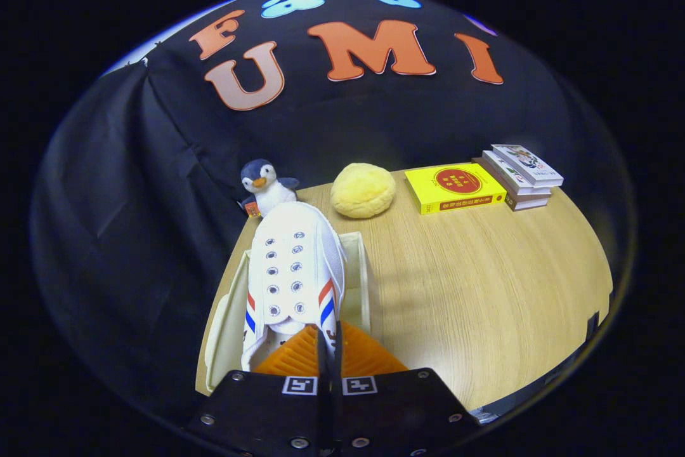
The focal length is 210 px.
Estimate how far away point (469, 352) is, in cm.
23.7
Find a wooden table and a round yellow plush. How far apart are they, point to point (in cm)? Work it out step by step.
Wooden table: at (488, 285), depth ≈ 31.7 cm
Round yellow plush: at (363, 189), depth ≈ 48.3 cm
Gap across the image ≈ 33.8 cm
Depth gap = 48.3 - 31.7 = 16.6 cm
Straight-line distance = sqrt(gap across the image^2 + depth gap^2) = sqrt(33.8^2 + 16.6^2) = 37.7 cm
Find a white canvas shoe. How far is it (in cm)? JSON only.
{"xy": [292, 266], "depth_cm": 15.5}
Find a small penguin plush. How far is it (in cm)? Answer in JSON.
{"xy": [264, 185], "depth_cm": 54.8}
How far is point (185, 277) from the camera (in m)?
0.752
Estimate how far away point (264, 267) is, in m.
0.159
